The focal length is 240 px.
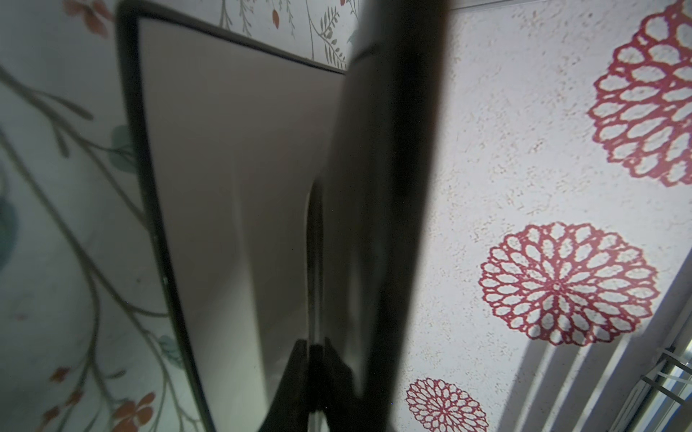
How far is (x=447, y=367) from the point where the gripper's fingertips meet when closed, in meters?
0.571

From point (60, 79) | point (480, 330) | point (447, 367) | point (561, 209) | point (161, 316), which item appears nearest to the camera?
point (60, 79)

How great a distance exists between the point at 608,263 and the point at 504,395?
0.307 metres

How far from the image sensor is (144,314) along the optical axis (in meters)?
0.089

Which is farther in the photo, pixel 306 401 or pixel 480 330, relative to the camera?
pixel 480 330

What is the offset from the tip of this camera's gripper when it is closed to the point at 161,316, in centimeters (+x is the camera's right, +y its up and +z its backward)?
(-6.4, 1.3, -0.1)

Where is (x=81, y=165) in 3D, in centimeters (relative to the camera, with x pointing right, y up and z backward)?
(-6.9, 1.3, -6.8)

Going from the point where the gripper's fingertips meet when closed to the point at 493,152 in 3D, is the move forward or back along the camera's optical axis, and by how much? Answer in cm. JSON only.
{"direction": "forward", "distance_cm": 28.0}

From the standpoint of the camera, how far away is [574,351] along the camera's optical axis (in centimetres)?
40.4

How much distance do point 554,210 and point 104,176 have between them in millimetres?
500

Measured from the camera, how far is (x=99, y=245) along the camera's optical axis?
0.074m

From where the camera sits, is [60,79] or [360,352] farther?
[360,352]

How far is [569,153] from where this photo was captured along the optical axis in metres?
0.335

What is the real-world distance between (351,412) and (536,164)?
43.8 centimetres

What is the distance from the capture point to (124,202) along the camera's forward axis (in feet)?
0.258

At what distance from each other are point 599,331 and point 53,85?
24.62 inches

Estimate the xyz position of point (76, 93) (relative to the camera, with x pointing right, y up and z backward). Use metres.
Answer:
(-0.067, 0.031, -0.065)

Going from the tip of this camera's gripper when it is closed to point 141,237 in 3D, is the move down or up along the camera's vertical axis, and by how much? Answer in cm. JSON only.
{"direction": "up", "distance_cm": 4.3}

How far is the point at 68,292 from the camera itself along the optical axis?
0.070 m

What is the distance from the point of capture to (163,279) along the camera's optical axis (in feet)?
0.305

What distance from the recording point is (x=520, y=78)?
1.099ft

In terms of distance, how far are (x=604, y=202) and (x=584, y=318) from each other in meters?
0.178

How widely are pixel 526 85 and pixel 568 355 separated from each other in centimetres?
41.9

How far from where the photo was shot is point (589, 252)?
35.8 cm

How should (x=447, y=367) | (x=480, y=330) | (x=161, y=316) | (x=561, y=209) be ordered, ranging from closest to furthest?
(x=161, y=316), (x=561, y=209), (x=480, y=330), (x=447, y=367)

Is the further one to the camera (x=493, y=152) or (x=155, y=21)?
(x=493, y=152)

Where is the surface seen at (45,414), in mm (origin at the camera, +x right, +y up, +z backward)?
(-80, -54, -69)
